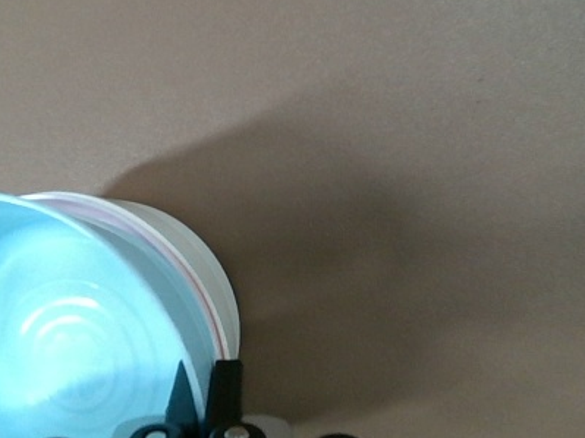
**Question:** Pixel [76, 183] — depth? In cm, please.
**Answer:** 21.9 cm

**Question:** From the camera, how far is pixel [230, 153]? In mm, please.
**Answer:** 209 mm

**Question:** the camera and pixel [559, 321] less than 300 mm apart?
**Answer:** yep

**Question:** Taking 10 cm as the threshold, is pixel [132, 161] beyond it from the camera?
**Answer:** yep

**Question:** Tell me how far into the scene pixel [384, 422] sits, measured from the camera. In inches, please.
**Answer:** 8.4 in

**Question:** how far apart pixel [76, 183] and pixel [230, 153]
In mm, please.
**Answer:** 64 mm

